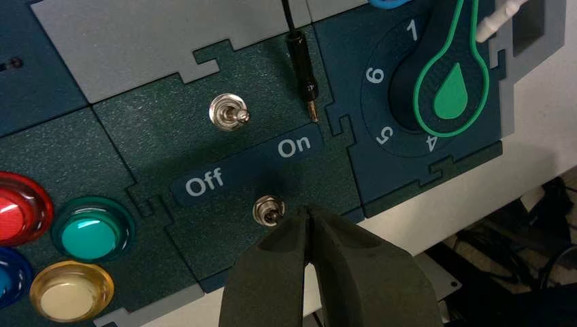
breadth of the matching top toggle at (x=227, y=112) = 17 mm
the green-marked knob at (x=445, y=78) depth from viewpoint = 135 mm
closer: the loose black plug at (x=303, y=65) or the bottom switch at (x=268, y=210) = the loose black plug
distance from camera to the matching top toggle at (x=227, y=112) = 132 mm
